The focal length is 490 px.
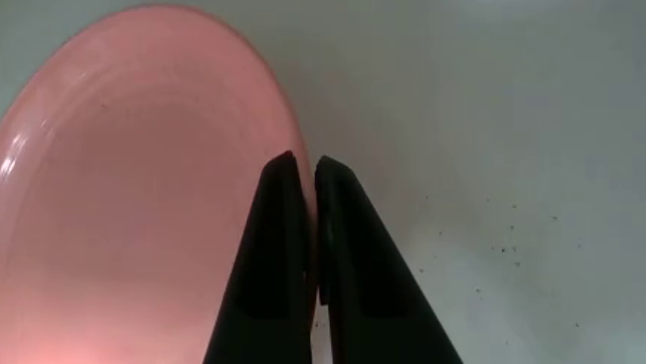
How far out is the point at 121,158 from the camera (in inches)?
6.23

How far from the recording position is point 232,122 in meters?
0.139

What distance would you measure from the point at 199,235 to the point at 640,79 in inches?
5.11

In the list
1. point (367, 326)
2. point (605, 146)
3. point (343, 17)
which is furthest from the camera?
point (343, 17)

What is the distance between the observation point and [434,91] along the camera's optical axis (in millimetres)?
157

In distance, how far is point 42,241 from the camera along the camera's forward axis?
165 millimetres

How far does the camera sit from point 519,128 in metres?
0.143

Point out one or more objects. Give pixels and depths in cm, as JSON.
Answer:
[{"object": "plate", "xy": [98, 244], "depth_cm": 15.8}]

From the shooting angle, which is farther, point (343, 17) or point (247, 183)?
point (343, 17)

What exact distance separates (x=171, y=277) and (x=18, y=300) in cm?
6.4

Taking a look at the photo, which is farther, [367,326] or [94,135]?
[94,135]

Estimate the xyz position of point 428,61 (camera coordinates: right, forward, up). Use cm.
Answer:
(3.4, 16.2, 3.9)

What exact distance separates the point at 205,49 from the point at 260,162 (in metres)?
0.038

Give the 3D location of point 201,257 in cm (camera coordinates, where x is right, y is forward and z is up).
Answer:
(-3.7, 14.5, -2.3)

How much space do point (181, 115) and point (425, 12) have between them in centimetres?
9.1

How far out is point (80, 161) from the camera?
0.164 metres

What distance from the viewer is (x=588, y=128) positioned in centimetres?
13.7

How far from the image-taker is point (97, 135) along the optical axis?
0.532 feet
